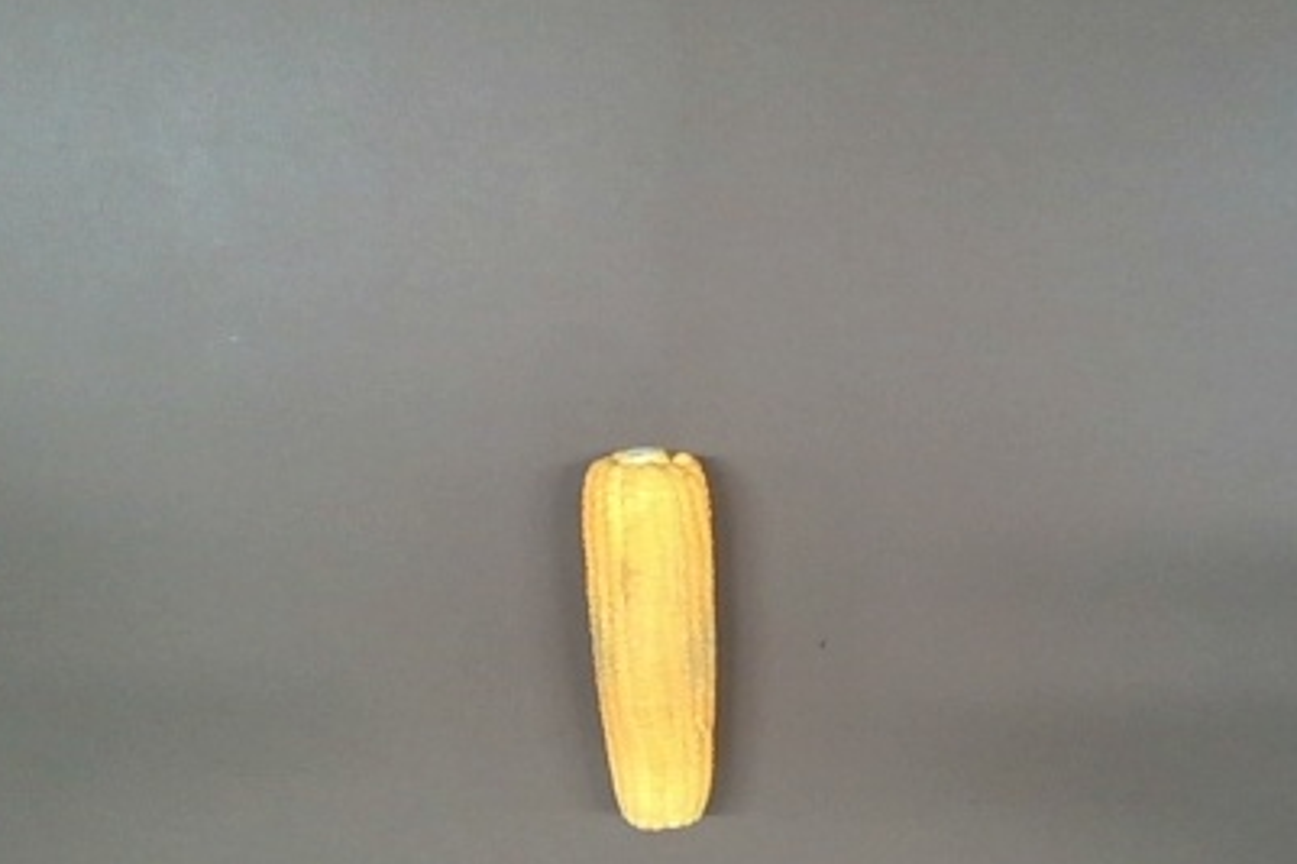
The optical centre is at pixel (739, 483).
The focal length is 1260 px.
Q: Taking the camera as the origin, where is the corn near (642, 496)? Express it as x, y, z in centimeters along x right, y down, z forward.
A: (-3.7, 0.5, 48.4)
